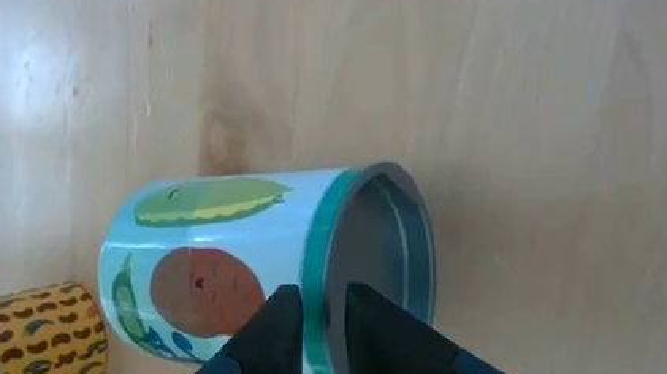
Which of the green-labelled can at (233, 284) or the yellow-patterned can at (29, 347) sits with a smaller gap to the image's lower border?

the yellow-patterned can

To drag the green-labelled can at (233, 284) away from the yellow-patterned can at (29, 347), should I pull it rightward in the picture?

yes

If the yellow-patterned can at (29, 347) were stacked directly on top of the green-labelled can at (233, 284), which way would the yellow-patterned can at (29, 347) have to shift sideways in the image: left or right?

right

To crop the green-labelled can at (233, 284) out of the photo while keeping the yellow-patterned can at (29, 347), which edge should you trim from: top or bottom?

top

